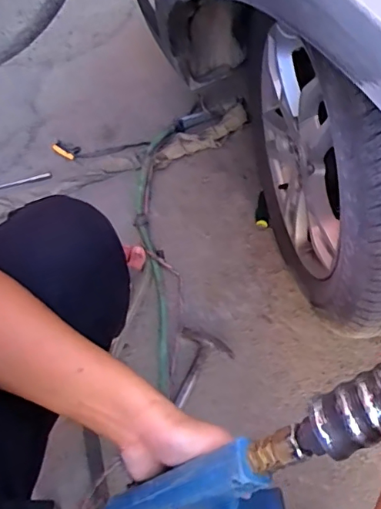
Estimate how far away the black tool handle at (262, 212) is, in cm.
111.5
